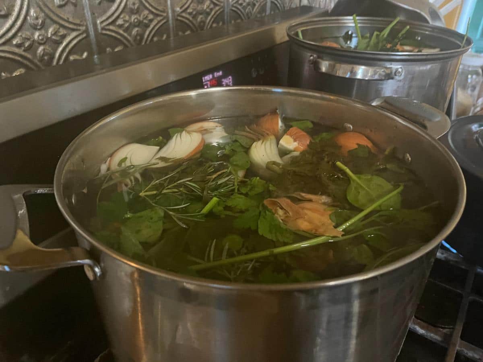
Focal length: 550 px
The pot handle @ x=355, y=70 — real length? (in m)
0.120 m

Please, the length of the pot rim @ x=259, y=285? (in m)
0.325 m

